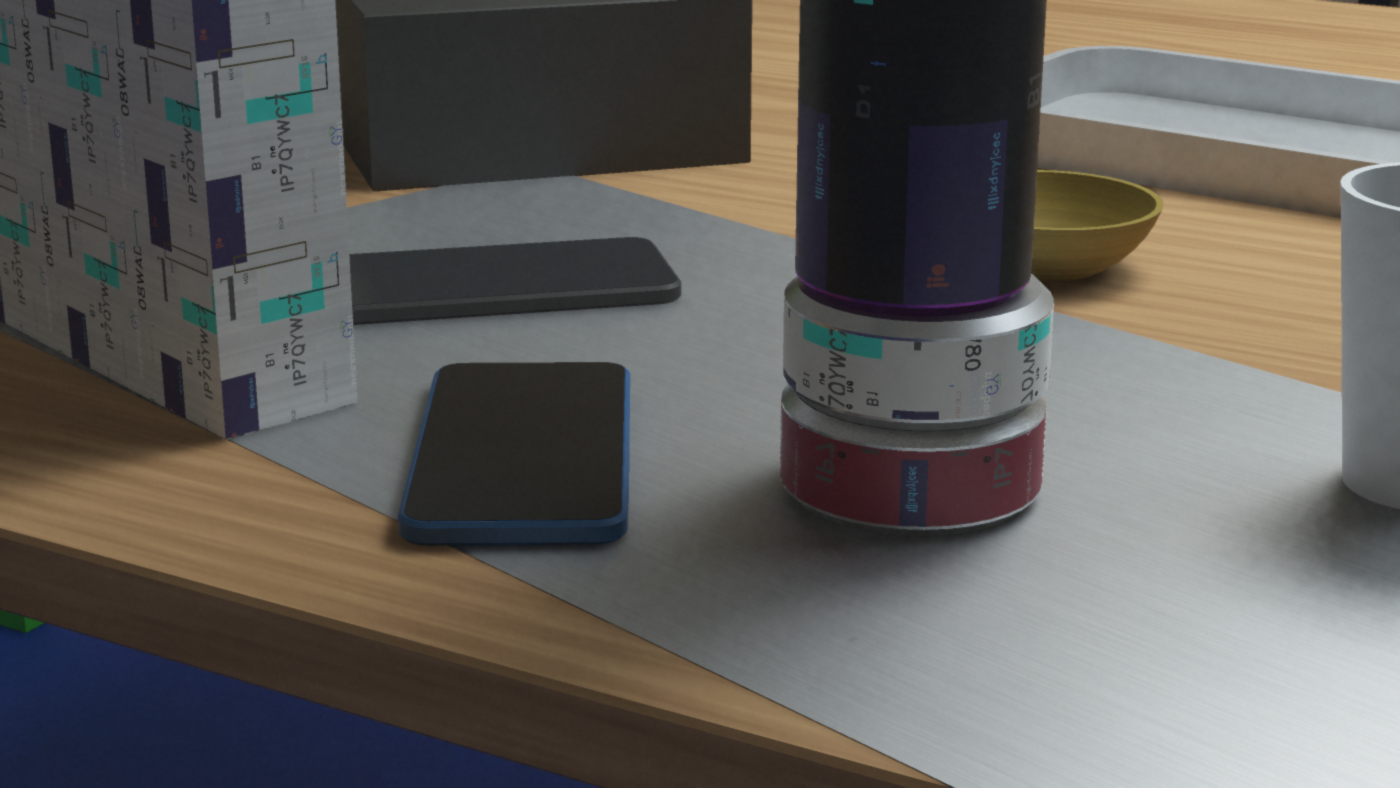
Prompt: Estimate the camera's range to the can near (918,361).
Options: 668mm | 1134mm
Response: 668mm

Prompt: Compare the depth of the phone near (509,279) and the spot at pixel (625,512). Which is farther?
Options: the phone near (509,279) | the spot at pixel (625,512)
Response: the phone near (509,279)

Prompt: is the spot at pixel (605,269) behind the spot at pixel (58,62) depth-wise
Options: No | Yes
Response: Yes

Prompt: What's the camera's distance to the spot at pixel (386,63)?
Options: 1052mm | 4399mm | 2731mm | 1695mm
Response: 1052mm

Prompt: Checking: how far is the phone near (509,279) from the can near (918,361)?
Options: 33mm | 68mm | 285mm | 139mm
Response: 285mm

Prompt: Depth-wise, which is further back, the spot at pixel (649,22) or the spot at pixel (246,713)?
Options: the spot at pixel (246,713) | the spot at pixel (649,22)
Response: the spot at pixel (246,713)

